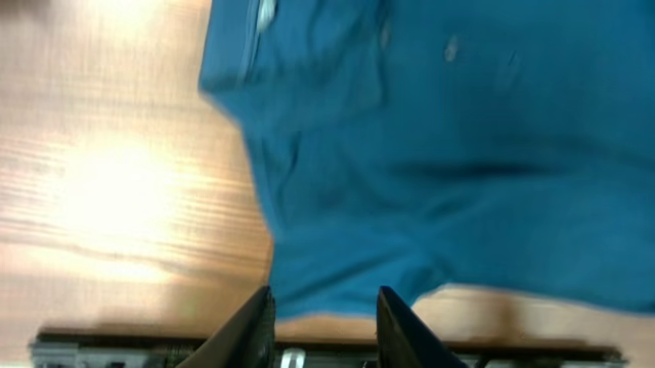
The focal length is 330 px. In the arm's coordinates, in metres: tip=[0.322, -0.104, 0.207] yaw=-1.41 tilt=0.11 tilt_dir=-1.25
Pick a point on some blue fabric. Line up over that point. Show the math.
Blue fabric: pixel (446, 118)
Where the gripper would land: (301, 119)
Gap right in the image ≈ 0.132 m
Gap up in the image ≈ 0.000 m
Image right, in the arm's axes = (cos(yaw), sin(yaw)) = (cos(-1.41), sin(-1.41)) = (0.160, -0.987)
Image up, in the arm's axes = (-sin(yaw), cos(yaw)) = (0.987, 0.160)
Move = gap right × image right + gap up × image up = 0.132 × (0.160, -0.987) + 0.000 × (0.987, 0.160) = (0.021, -0.130) m
Target = tip + move = (0.322, -0.104) + (0.021, -0.130) = (0.343, -0.234) m
Distance to move = √(0.021² + (-0.130)²) = 0.132 m
Already lined up (within 0.02 m)? 0.132 ≥ 0.02, so no
